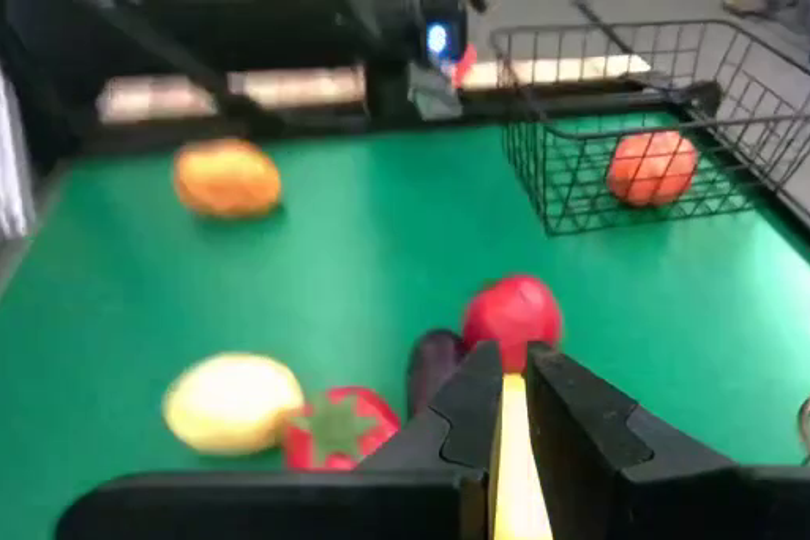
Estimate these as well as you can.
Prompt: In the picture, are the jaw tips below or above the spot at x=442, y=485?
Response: Above

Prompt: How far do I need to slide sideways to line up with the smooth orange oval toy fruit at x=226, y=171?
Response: Left 23.5 cm

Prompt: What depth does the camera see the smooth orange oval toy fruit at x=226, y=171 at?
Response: Around 45.7 cm

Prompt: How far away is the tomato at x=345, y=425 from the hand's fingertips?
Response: Around 19.0 cm

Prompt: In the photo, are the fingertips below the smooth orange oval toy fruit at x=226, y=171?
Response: Yes

